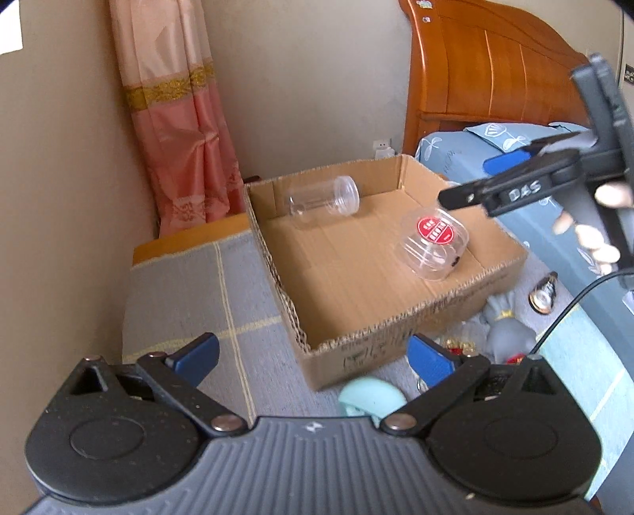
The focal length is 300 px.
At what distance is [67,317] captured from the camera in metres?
0.253

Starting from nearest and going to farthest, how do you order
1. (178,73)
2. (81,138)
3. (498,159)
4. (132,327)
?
(498,159) → (132,327) → (81,138) → (178,73)

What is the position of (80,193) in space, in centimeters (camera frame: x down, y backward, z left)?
(-10.8, -32.8, 34.8)

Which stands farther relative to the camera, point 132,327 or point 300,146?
point 300,146

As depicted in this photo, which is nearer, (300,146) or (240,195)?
(240,195)

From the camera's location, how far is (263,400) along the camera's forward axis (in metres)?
0.243

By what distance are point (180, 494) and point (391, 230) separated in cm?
37.8

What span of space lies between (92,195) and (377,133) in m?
1.060

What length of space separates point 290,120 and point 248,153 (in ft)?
0.638

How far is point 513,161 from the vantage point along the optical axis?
0.765ft

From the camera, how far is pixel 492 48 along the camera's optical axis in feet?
2.585

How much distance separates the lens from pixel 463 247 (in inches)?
11.50

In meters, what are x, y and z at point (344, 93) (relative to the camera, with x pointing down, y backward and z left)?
(-0.636, -0.955, -0.111)

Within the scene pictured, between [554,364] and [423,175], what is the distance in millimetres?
308

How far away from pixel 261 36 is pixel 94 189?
73.0 cm

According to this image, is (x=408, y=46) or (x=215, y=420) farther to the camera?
(x=408, y=46)

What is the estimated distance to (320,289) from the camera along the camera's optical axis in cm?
31.2

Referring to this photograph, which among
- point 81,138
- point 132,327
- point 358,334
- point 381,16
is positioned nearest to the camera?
point 358,334

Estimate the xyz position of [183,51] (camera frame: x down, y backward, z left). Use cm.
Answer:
(-45.3, -45.6, 27.5)

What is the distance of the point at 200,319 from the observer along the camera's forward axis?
0.996 ft

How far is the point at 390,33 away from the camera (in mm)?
812

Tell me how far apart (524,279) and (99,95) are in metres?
0.785

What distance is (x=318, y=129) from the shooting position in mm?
1029
